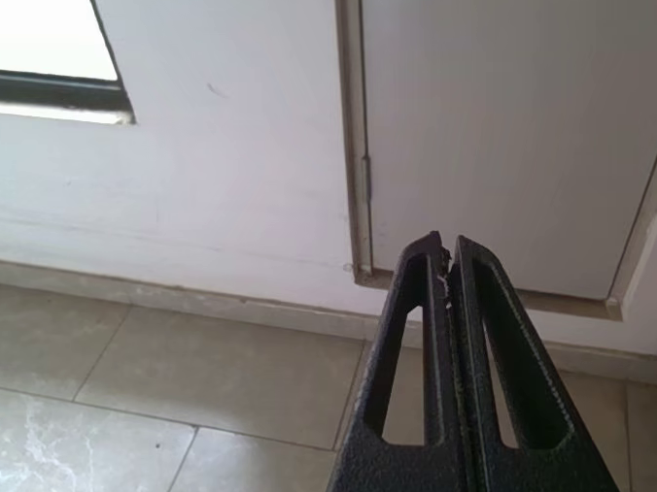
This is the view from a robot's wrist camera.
Prompt: What's the distance to point (x=524, y=31) from the camera position? Tell me briefly.
Response: Point (x=524, y=31) appears at a camera distance of 0.93 metres.

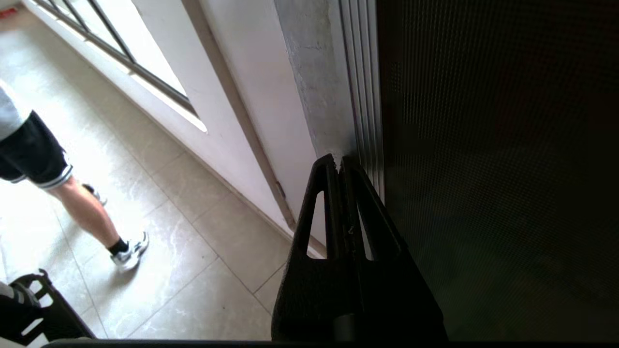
Prompt: What's the distance to point (x=59, y=17) from the camera position? Tell me briefly.
Response: Point (x=59, y=17) appears at a camera distance of 3.14 metres.

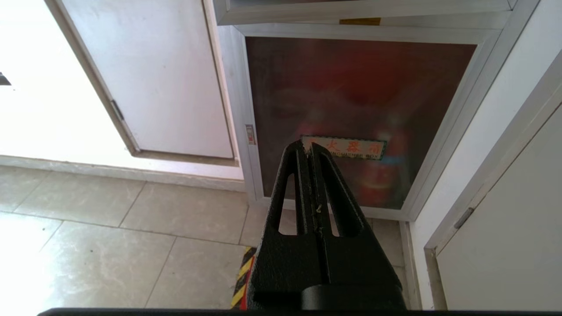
Prompt: What's the distance to point (x=439, y=210) from the camera position? Tell me briefly.
Response: Point (x=439, y=210) appears at a camera distance of 0.92 metres.

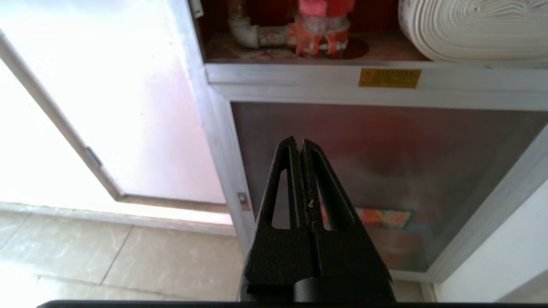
Prompt: What's the distance to point (x=42, y=31) from the camera position? Tell me briefly.
Response: Point (x=42, y=31) appears at a camera distance of 0.73 metres.

